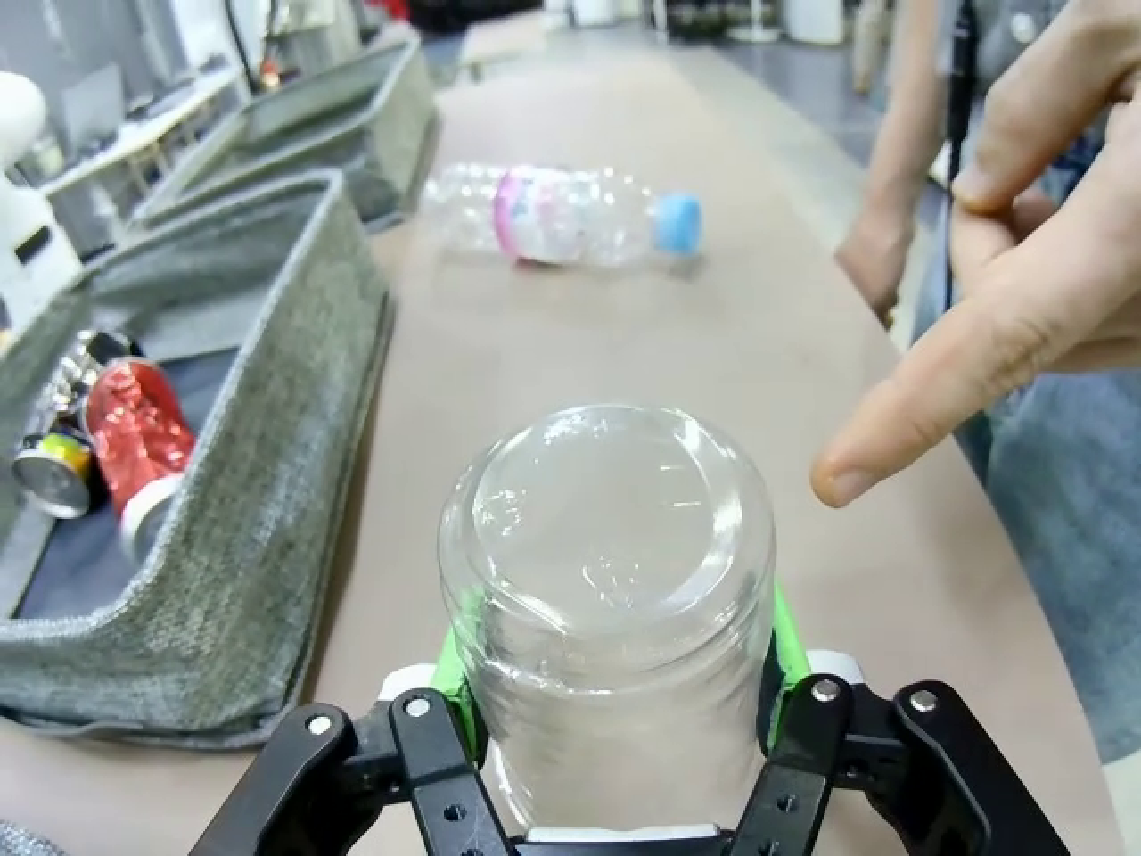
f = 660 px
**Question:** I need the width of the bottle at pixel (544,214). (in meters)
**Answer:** I'd estimate 0.053 metres.

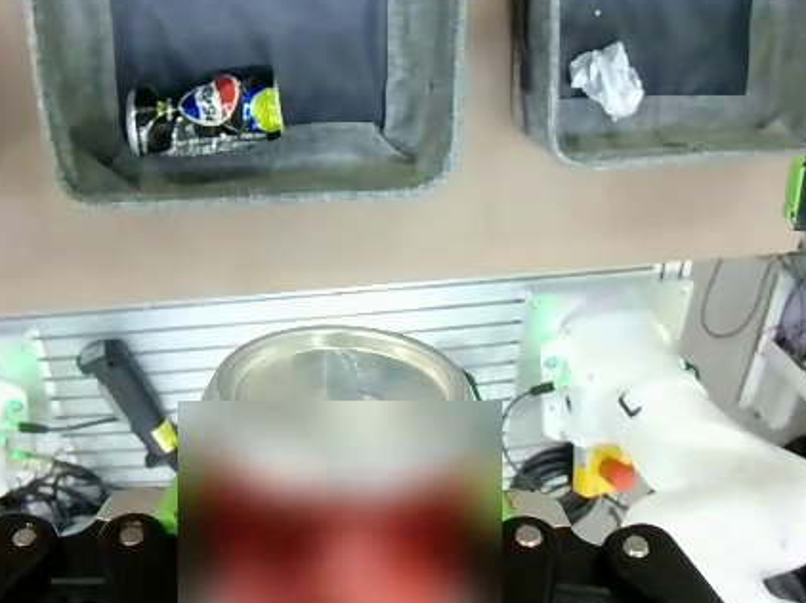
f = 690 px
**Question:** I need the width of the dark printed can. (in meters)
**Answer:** I'd estimate 0.050 metres.

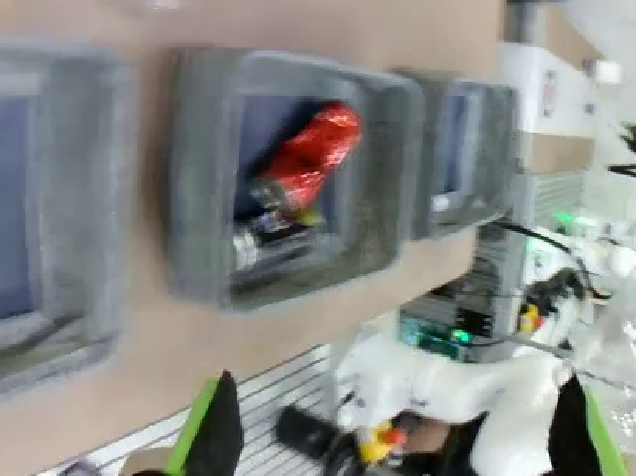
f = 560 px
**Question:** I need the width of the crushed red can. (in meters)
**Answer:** I'd estimate 0.051 metres.

